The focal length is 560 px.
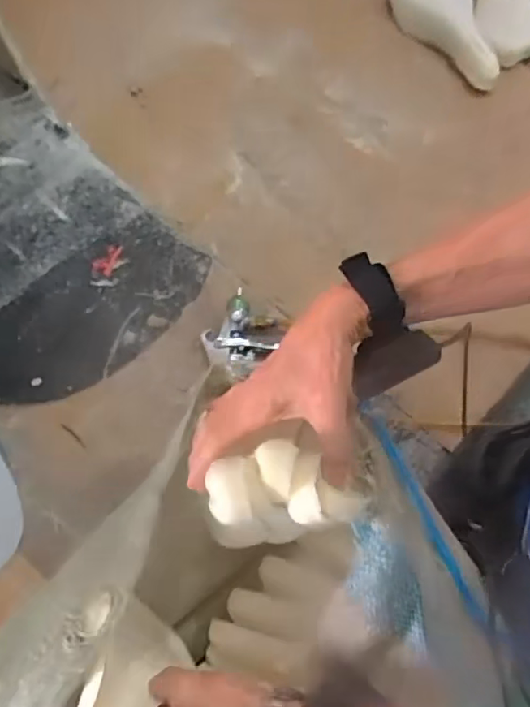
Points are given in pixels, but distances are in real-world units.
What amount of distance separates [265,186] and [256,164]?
1.45 inches

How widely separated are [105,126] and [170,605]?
0.678 m

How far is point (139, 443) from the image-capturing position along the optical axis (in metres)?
0.668

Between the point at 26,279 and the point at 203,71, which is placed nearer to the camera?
the point at 26,279

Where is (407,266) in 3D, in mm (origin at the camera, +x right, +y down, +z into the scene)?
(102, -56, 413)

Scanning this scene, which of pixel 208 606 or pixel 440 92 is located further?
pixel 440 92

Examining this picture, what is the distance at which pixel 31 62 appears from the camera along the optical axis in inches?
33.38

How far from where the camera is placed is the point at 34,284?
784mm

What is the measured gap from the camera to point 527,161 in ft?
2.961

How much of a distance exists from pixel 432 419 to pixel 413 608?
37.5 cm

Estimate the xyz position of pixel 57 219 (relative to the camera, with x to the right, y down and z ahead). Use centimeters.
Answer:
(-28.0, -16.7, 82.8)

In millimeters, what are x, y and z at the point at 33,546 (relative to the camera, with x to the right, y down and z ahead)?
(-264, 227, 624)

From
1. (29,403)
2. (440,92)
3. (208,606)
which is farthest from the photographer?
(440,92)

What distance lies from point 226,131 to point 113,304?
34.6 cm

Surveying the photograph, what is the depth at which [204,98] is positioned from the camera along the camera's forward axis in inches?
37.37

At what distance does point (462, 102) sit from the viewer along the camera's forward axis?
3.124ft

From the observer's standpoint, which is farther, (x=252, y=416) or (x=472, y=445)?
(x=472, y=445)

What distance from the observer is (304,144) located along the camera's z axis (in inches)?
35.49

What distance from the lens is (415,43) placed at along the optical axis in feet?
3.229

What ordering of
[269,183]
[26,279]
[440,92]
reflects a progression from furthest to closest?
[440,92]
[269,183]
[26,279]

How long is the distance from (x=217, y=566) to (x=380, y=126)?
2.292 ft

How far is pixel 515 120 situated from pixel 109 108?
0.615 metres

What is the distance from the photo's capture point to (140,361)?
0.747 metres
